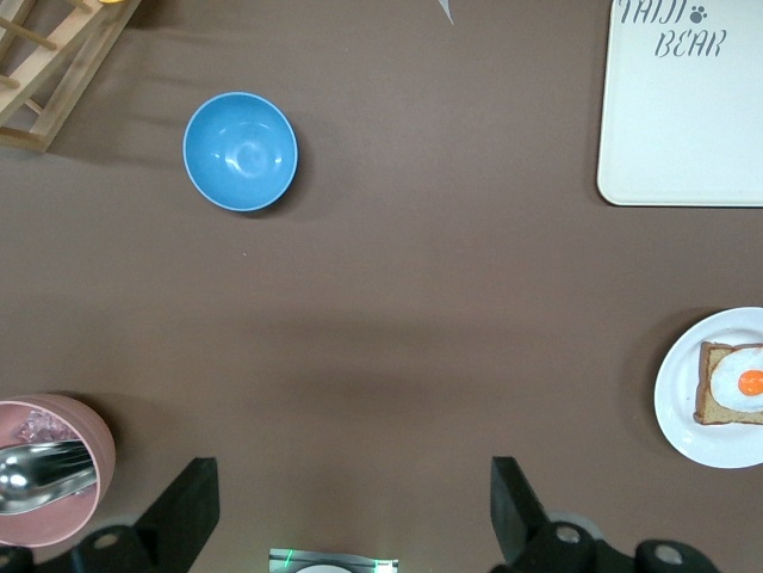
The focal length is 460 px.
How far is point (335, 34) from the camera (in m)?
0.563
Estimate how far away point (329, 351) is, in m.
0.632
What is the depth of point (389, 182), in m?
0.592
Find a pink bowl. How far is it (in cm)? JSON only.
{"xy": [45, 525], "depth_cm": 61.1}
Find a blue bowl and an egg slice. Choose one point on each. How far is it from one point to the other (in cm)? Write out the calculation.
Blue bowl: pixel (240, 142), depth ≈ 57.2 cm
Egg slice: pixel (737, 375), depth ≈ 59.9 cm
Gap across the image ≈ 70.5 cm
Depth gap = 59.9 − 57.2 = 2.7 cm
Distance = √(gap across the image² + depth gap²) = √(70.5² + 2.7²) = 70.6 cm
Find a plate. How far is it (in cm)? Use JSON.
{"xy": [732, 444], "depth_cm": 62.5}
